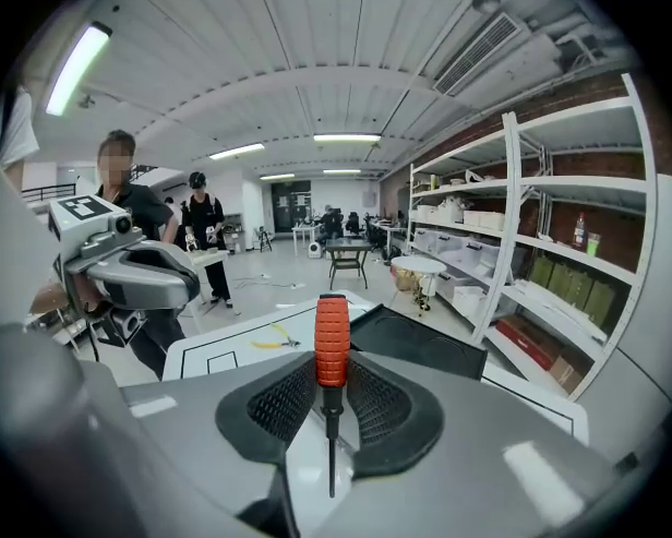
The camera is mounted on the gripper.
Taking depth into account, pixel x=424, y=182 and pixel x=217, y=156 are 4.03 m apart.
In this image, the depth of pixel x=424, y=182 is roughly 2.36 m.
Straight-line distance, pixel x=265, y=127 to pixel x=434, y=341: 3.98 m.
